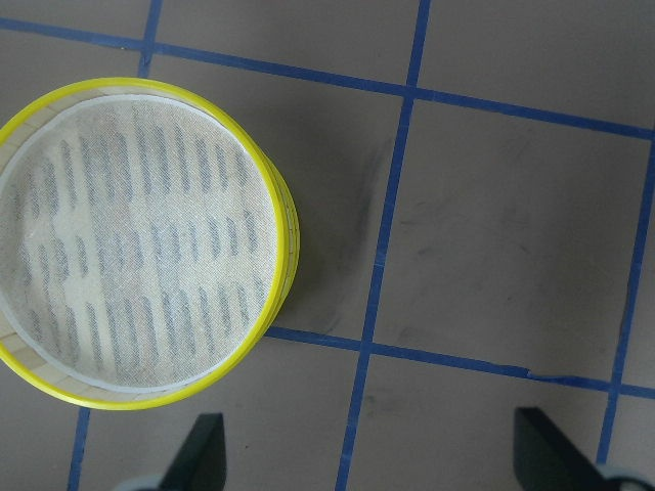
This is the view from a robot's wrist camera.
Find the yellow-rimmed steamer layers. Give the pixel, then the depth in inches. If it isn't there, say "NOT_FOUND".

column 134, row 247, 13.5 inches

